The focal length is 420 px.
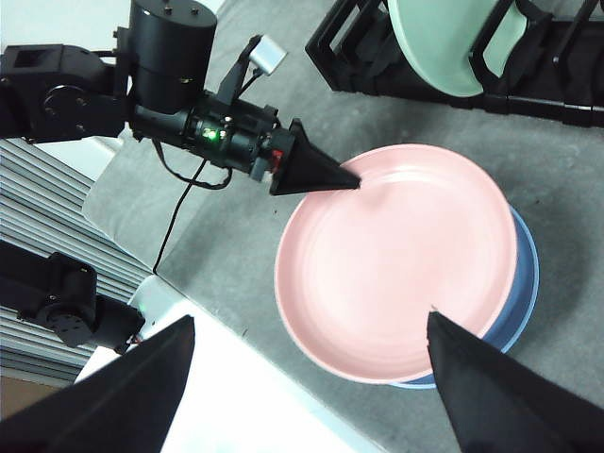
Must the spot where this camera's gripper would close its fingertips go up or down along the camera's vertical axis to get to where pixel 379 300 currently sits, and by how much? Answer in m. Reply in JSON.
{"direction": "down", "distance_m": 0.032}

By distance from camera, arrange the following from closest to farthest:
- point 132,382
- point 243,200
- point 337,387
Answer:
point 132,382 < point 337,387 < point 243,200

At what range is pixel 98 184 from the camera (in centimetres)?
84.5

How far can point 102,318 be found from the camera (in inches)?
21.17

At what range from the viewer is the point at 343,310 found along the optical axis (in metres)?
0.356

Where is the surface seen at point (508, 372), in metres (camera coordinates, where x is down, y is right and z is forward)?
(0.030, 0.040, 0.086)

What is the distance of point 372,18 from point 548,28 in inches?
8.24

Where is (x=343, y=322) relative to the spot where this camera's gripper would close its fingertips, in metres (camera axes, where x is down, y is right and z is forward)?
(0.051, 0.027, 0.228)

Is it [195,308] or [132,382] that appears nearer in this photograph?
[132,382]

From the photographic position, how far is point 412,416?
1.168 feet

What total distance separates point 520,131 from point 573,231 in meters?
0.119

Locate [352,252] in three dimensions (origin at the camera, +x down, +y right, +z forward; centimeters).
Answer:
(2.4, 3.8, 37.6)

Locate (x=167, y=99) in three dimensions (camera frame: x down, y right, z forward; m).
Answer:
(-0.096, -0.108, 0.326)

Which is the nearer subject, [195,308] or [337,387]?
[337,387]

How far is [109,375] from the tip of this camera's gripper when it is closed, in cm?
5.5

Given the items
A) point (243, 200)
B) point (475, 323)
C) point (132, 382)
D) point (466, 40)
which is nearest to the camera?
point (132, 382)

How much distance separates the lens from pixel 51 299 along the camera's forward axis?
1.551 feet

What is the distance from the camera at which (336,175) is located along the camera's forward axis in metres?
0.371

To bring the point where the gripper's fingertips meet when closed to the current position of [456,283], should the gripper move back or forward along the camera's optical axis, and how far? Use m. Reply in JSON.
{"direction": "forward", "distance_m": 0.196}

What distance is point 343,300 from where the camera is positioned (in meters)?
0.361

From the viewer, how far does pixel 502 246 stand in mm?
296

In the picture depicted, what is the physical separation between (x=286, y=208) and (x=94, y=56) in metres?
0.279

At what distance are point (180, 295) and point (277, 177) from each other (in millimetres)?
291

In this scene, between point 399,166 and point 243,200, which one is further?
point 243,200

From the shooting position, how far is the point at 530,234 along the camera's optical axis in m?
0.340

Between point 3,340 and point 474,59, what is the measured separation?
1.670 meters

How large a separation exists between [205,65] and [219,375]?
33.2 centimetres
